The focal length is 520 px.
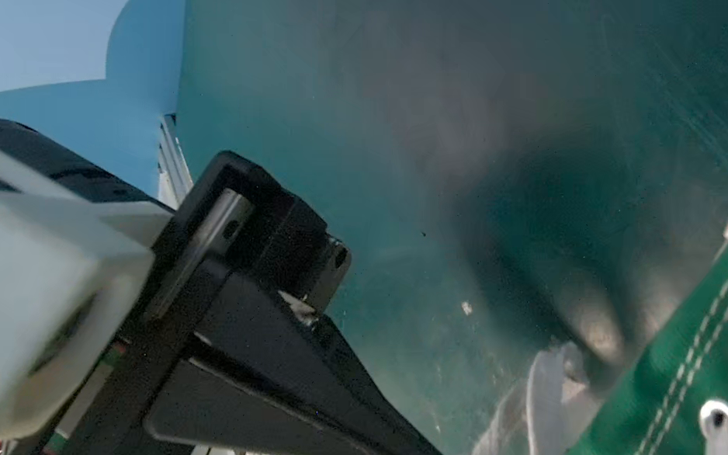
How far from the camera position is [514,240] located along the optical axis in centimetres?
19.0

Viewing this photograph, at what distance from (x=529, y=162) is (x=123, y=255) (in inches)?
5.01

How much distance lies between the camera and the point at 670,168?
13.2 centimetres

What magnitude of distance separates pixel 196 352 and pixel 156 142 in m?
0.666

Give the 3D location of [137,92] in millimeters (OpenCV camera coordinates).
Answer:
(-255, -151, 710)

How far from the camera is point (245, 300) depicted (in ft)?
0.493

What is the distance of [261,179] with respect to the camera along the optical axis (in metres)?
0.176

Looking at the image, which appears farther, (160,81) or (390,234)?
(160,81)

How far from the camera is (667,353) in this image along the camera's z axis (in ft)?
0.323

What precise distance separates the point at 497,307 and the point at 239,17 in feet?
1.106

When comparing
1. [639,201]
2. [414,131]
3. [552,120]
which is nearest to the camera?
[639,201]

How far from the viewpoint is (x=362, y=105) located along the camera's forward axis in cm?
28.3

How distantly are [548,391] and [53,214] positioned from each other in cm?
9.7

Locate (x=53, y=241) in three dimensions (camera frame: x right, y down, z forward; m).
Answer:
(-0.044, 0.002, 0.092)

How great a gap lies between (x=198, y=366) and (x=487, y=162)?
118mm

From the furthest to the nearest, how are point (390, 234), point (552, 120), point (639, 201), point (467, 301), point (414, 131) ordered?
point (390, 234) > point (414, 131) > point (467, 301) > point (552, 120) > point (639, 201)

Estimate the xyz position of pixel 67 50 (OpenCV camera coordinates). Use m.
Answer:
(-0.302, -0.178, 0.656)

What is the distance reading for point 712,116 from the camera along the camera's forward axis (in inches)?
4.72

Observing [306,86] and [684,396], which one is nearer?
[684,396]

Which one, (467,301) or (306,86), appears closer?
(467,301)

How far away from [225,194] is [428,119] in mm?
101

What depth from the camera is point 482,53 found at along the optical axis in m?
0.197

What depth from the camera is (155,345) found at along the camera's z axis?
5.90 inches
